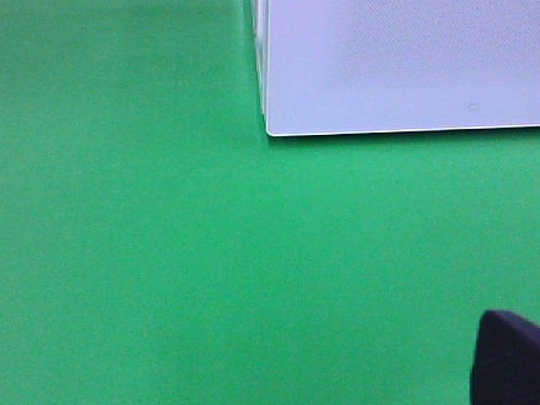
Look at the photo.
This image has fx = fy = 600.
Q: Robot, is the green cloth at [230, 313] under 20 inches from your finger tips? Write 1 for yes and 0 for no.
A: 1
